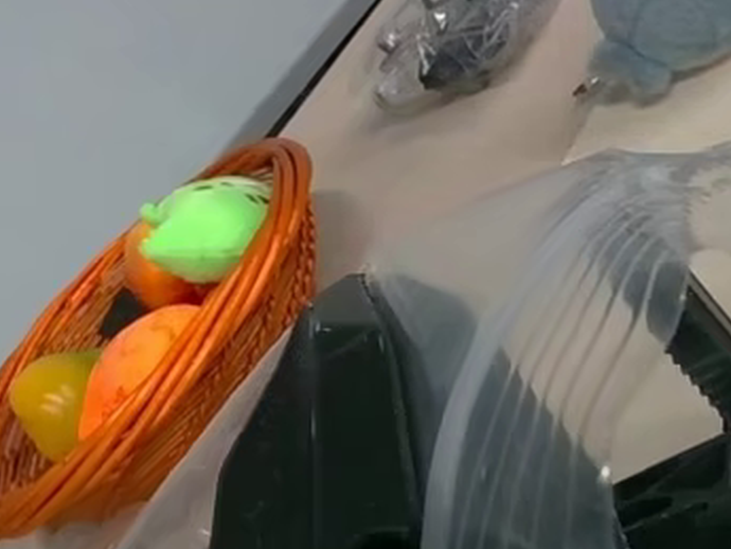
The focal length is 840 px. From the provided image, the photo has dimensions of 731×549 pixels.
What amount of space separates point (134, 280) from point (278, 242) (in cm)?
16.0

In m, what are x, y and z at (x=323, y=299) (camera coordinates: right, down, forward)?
(-0.005, 0.003, 0.088)

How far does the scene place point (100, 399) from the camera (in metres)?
0.405

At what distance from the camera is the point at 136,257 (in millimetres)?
488

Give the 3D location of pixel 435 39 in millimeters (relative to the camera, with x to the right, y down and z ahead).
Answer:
(40, -140, 496)

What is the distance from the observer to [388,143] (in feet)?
1.730

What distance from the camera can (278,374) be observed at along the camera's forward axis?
0.259 ft

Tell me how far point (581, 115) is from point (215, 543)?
36.0 centimetres

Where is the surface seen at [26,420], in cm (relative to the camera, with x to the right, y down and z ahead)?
(-19.1, 8.2, 45.5)

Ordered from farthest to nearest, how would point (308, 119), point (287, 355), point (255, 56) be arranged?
point (255, 56) > point (308, 119) > point (287, 355)

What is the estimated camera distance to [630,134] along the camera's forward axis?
1.184 feet

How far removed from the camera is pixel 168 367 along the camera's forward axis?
343 mm

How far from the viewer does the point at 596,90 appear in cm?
39.8

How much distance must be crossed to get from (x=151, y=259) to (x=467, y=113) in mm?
195

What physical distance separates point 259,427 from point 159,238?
1.210 ft

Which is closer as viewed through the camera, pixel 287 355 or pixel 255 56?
pixel 287 355

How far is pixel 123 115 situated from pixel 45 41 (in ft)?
0.324

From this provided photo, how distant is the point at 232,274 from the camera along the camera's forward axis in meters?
0.363

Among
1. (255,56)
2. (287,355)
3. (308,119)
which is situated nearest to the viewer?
(287,355)

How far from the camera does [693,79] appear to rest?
0.357 metres

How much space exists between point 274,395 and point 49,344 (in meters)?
0.504

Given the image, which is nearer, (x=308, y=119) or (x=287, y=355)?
(x=287, y=355)
